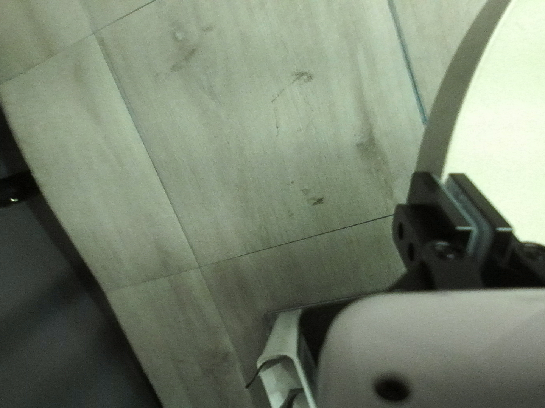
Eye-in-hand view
Taking depth into account, what's the distance between the surface at (56, 346) and the surface at (91, 237) in cm? Round it. Return JSON.
Answer:
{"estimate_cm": 16}
How far from the camera would you say the surface at (42, 263) is in cm? Round it. Return JSON.
Answer:
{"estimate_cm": 59}
I need to know which of the surface at (367, 173) and the surface at (56, 346) is farther from the camera. Return JSON.
Answer:
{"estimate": "surface at (56, 346)"}
